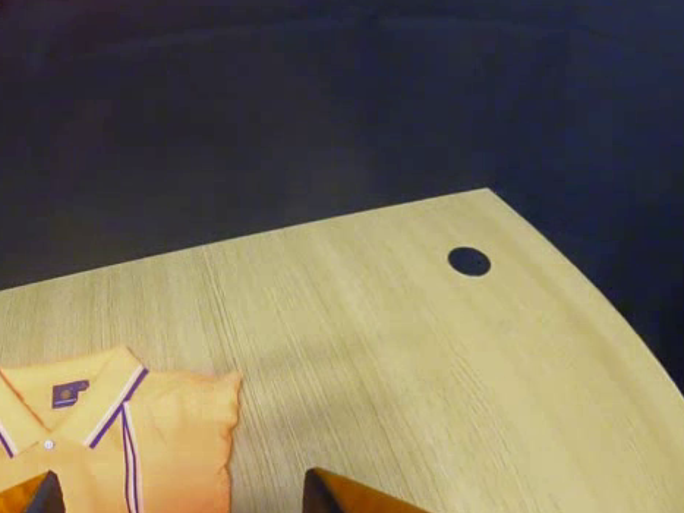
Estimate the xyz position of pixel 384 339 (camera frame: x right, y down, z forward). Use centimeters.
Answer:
(4.4, 8.8, 44.8)

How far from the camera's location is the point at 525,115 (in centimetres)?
59.8

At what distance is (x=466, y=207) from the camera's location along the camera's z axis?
0.648 metres

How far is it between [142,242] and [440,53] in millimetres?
438

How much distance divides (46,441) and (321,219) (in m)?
0.439

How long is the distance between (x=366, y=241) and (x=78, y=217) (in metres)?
0.345

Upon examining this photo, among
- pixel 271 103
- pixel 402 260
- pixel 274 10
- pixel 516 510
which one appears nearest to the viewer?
pixel 516 510

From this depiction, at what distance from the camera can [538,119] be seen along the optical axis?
0.612 m

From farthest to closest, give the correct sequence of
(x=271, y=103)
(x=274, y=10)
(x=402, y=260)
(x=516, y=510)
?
(x=402, y=260) > (x=271, y=103) > (x=274, y=10) > (x=516, y=510)

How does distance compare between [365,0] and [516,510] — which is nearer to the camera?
[516,510]

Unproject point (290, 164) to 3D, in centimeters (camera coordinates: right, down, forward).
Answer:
(-5.5, -11.9, 53.1)

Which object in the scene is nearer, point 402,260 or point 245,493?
point 245,493

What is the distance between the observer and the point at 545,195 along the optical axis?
730mm

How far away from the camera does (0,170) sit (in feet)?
1.266

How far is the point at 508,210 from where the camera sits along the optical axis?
643mm

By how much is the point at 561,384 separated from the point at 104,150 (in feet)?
1.709

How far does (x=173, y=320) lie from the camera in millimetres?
461

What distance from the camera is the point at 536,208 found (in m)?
0.740

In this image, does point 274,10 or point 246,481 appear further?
point 274,10

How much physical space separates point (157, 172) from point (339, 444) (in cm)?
35.8

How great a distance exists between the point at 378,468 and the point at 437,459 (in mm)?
48

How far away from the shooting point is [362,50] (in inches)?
17.90

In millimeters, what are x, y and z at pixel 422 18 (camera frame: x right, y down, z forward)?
(111, -284, 448)
